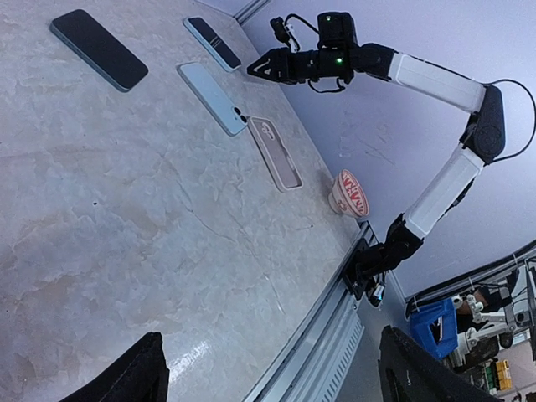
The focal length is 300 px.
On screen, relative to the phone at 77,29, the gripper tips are lower.
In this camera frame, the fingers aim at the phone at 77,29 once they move up.
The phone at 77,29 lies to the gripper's left.
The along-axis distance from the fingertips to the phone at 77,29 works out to 0.280m.
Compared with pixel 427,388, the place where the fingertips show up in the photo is higher.
